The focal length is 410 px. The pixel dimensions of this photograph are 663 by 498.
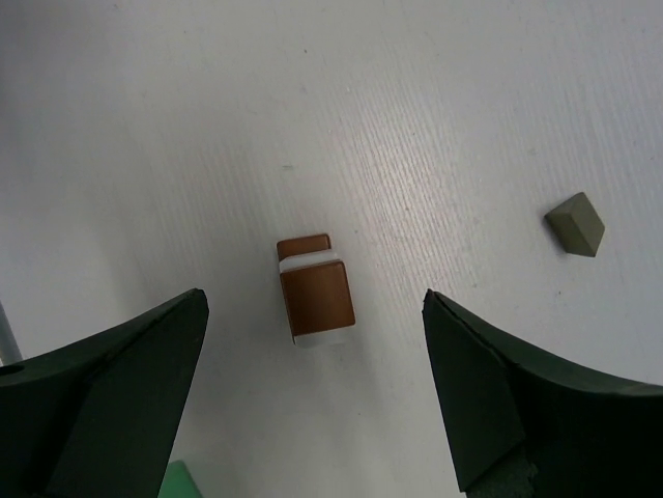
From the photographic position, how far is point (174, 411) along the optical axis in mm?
121

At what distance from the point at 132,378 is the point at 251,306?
0.162 m

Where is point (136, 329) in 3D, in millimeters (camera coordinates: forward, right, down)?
(103, -50, 19)

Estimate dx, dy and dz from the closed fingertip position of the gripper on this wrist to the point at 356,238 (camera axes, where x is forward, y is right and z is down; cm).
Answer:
(10.4, 2.2, -2.7)

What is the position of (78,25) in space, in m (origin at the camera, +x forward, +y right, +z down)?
(0.245, -0.155, -0.140)

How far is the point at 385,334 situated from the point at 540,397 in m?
0.192

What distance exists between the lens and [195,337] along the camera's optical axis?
0.139 meters

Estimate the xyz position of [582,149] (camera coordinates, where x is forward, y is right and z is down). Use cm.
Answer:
(24.9, 15.5, -6.5)

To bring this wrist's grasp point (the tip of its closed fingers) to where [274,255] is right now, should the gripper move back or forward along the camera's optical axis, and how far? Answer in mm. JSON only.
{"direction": "forward", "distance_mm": 105}

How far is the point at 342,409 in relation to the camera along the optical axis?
262mm

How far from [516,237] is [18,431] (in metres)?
0.255

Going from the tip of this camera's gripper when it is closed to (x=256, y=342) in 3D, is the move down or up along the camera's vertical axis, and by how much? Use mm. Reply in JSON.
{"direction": "down", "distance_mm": 39}

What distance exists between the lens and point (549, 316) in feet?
0.842

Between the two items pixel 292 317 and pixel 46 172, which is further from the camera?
pixel 46 172

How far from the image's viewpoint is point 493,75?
24.6 cm

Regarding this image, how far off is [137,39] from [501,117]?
229 mm

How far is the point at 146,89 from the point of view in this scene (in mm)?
248

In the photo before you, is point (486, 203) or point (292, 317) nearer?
point (292, 317)

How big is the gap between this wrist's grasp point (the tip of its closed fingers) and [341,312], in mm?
35

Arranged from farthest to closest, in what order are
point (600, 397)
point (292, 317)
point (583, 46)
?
point (583, 46), point (292, 317), point (600, 397)

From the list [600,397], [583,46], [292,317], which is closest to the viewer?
[600,397]

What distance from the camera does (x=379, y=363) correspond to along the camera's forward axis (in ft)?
0.851

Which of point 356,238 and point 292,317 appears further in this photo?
point 356,238

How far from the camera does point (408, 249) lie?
0.254m

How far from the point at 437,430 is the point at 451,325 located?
0.175 metres

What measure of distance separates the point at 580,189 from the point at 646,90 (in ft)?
0.232

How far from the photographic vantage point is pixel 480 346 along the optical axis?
95 mm
